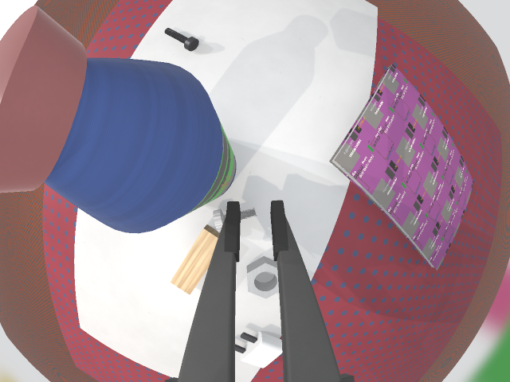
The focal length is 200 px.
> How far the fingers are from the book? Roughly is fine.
About 7 inches
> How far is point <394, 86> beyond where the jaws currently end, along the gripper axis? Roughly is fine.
About 4 inches
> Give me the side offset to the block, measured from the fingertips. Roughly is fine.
2 inches left
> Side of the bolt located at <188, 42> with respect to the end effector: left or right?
Left
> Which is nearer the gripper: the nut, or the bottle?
The nut
